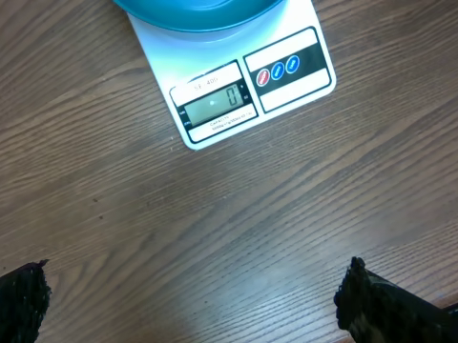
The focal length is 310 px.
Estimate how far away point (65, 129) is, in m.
0.311
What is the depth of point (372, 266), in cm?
32.0
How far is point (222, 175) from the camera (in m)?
0.313
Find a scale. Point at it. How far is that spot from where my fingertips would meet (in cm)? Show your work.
Where the fingertips would meet: pixel (196, 281), depth ≈ 9.5 cm
Scale: pixel (239, 74), depth ≈ 28.1 cm
Forward = object depth - fingertip depth = 28.1 - 9.5 = 18.6 cm
Right of the fingertips ≈ 3.8 cm
Down from the fingertips ≈ -12.2 cm
Total distance = √(forward² + right² + down²) = √(18.6² + 3.8² + (-12.2)²) = 22.6 cm
